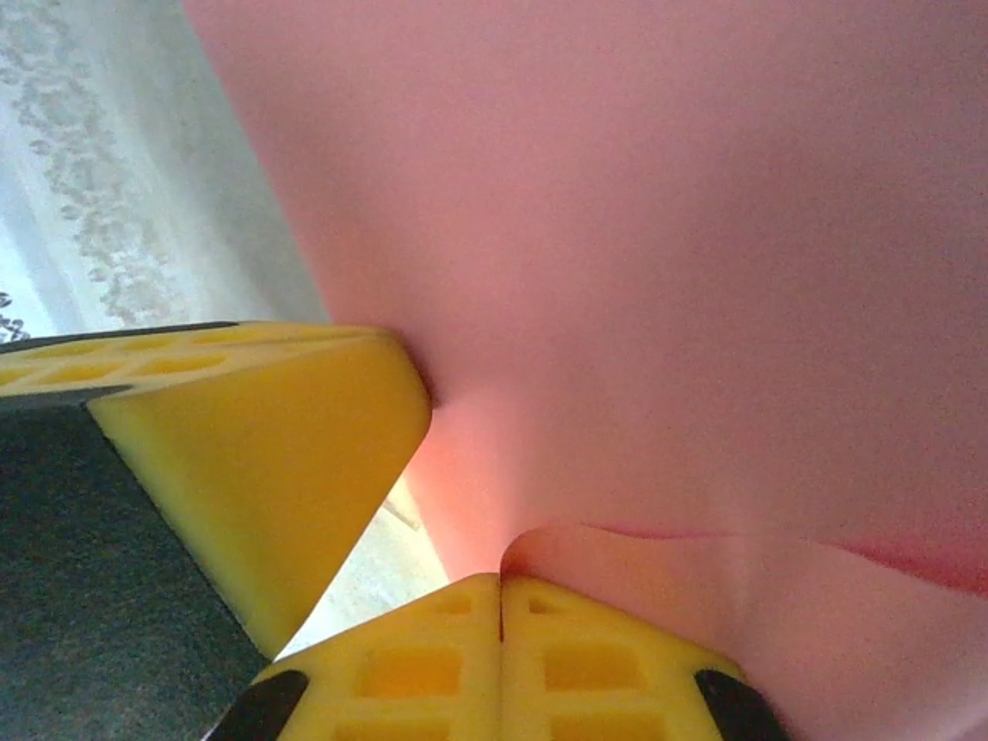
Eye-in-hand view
alignment move for the pink sheet at <667, 240>?

Just 0.6 inches right and 2.4 inches up.

What's the distance from my viewpoint to the pink sheet at <667, 240>?

2.0 inches.

